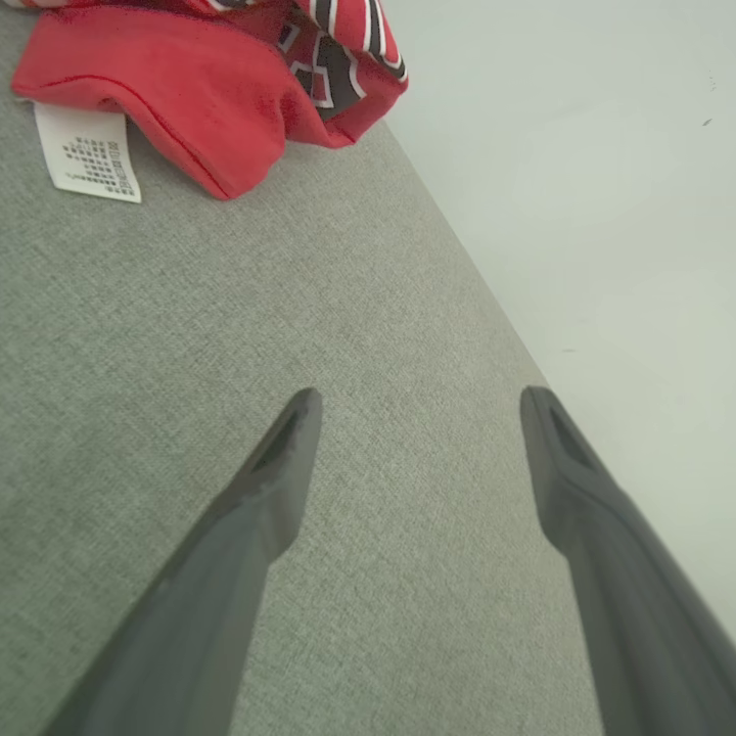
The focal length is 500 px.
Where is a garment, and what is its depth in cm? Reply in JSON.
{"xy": [221, 71], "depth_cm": 16.8}
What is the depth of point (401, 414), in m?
0.241
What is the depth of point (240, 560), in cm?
7.3
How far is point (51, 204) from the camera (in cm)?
14.6
